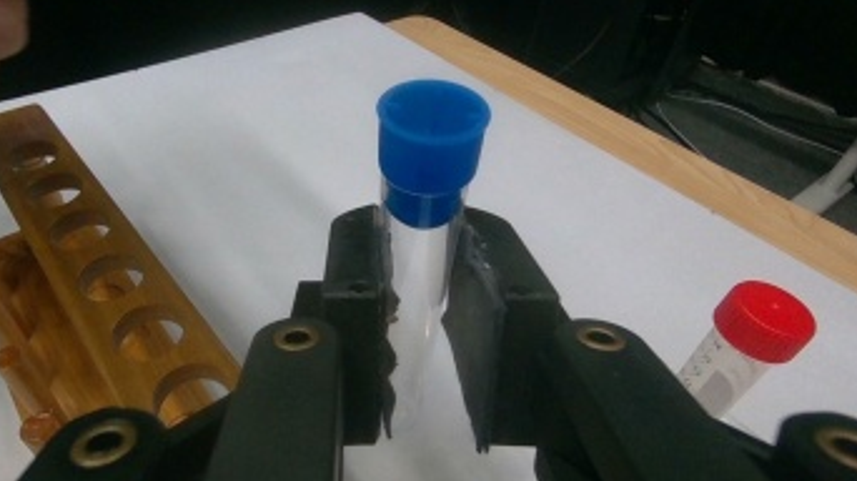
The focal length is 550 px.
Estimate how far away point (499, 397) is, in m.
0.079
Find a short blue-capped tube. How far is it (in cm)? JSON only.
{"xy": [434, 113], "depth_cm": 6.6}
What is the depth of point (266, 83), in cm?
47.2
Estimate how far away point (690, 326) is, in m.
0.300
